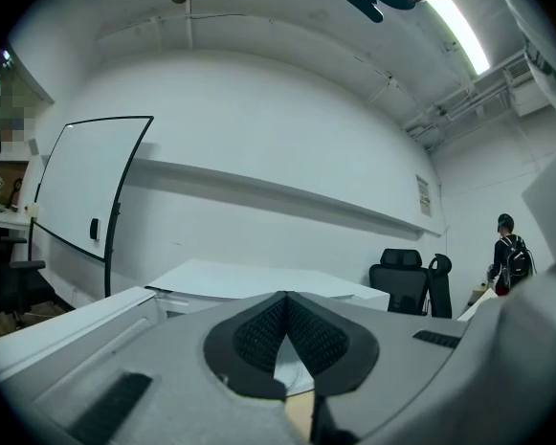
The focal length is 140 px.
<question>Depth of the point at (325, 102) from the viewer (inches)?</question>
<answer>44.3 in or so.</answer>
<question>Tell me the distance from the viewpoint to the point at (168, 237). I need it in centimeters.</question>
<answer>Maybe 82.0 cm.</answer>
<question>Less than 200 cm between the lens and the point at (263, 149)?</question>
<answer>Yes.</answer>
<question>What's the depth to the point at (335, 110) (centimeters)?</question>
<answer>It's 114.2 cm away.</answer>
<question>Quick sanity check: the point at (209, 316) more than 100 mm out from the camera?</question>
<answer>No.</answer>
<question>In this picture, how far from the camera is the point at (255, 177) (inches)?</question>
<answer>Somewhere near 34.0 in.</answer>
